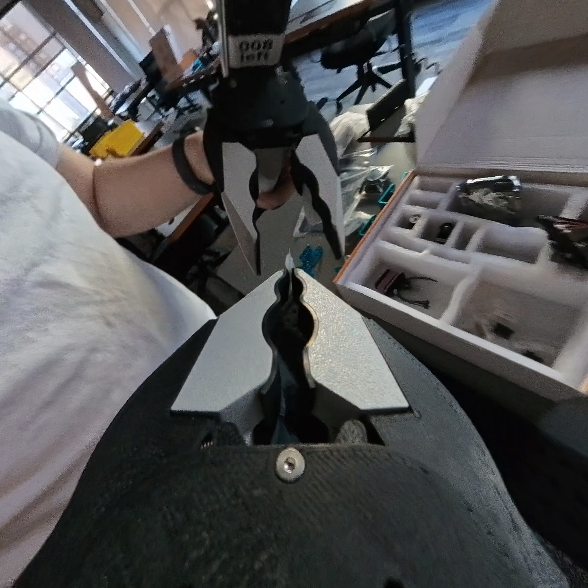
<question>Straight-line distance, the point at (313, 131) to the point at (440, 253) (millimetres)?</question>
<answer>314</answer>
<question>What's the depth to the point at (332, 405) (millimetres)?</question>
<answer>68</answer>
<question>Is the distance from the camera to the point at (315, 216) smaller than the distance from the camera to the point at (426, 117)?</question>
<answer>Yes</answer>
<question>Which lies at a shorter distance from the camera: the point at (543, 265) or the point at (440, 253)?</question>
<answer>point at (543, 265)</answer>
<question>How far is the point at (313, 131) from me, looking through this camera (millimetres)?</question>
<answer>202</answer>
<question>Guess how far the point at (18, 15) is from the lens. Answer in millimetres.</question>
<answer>3883</answer>
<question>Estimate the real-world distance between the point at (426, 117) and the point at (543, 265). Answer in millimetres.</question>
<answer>332</answer>
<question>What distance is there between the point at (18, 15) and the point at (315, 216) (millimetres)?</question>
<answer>7136</answer>
